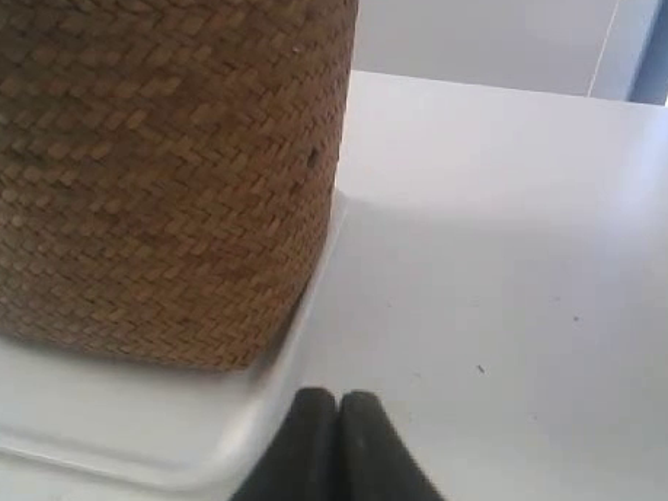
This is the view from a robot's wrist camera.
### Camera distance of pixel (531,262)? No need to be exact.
18 inches

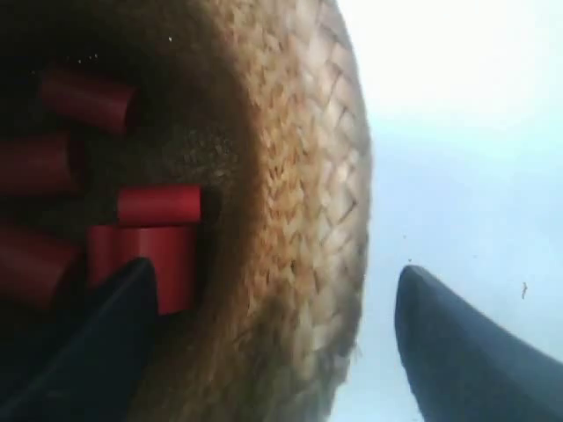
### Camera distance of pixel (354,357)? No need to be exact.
14 inches

